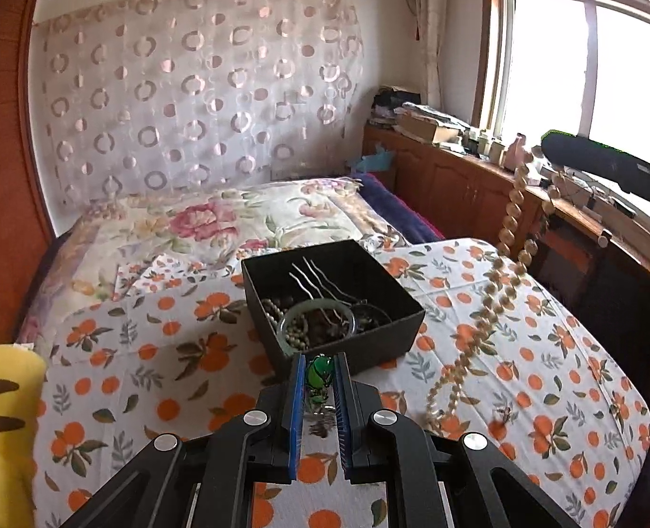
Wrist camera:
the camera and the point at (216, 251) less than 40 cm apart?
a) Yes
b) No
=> b)
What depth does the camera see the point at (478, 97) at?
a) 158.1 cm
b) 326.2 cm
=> a)
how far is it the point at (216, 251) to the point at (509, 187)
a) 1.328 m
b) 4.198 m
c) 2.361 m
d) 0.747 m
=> a)
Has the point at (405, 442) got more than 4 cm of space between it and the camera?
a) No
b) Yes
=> b)
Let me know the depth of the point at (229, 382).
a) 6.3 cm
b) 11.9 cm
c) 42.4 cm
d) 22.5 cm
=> d)
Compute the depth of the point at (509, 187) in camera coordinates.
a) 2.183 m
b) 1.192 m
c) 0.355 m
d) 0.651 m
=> b)
